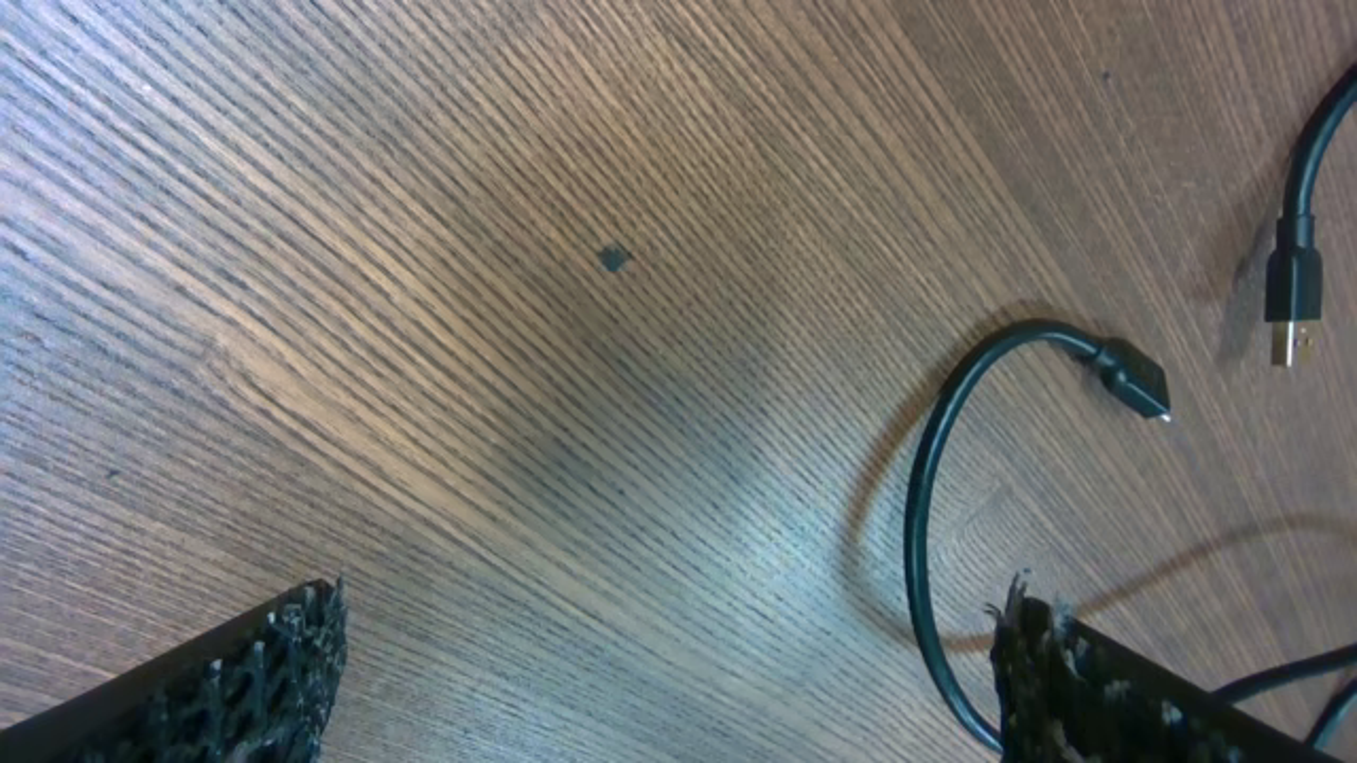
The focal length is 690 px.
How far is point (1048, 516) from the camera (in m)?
0.204
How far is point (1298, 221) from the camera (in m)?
0.185
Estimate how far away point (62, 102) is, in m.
0.097
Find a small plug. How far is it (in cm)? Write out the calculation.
Pixel: (1129, 369)
Opposite edges: (1120, 401), (1152, 359)
Size in the image = √((1152 - 1120)² + (401 - 359)²) = 53 px
Physical size ≈ 1.5 cm
Distance from the camera = focal length × physical size / size in the image = 690 × 1.5 / 53 = 19.5 cm
